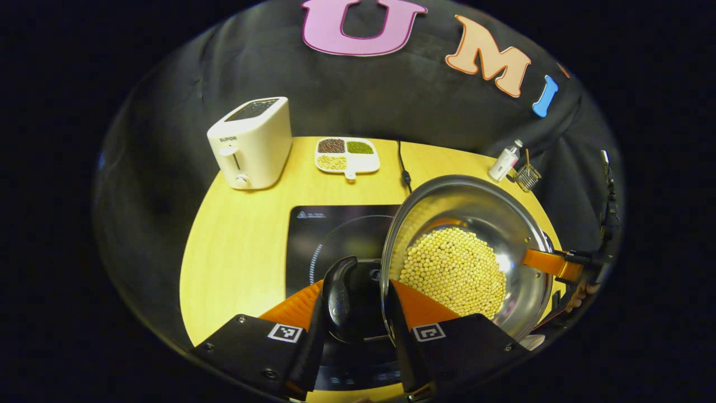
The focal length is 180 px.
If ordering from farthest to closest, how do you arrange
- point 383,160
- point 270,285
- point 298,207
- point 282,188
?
point 383,160 → point 282,188 → point 298,207 → point 270,285

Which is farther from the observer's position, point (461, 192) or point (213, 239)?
point (213, 239)

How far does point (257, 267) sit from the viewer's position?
0.750ft

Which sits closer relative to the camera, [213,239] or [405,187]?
[213,239]

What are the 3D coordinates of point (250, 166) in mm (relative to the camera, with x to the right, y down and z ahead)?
(-194, -78, 270)

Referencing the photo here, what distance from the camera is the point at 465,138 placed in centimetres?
51.3

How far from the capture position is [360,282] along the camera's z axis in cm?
13.3

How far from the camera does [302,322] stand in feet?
0.242

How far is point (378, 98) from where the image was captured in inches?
15.56

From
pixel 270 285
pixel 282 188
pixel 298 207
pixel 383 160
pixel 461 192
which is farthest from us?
pixel 383 160

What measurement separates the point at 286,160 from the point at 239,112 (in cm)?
18.2

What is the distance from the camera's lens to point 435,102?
394 mm

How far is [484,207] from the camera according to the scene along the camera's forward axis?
19.5 centimetres

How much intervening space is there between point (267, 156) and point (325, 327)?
30.0 centimetres

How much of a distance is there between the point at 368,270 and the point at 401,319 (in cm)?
6.5

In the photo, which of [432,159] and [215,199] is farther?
[432,159]

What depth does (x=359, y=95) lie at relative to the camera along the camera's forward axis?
388 millimetres

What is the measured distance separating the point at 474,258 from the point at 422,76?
1.558 ft

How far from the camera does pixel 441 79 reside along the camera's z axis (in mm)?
324

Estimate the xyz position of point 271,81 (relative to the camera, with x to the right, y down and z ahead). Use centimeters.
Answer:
(-23.1, -36.7, 31.8)

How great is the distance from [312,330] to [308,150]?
44.8cm

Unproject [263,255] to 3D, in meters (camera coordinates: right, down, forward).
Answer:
(-0.151, 0.091, 0.244)

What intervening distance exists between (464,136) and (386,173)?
1.214ft
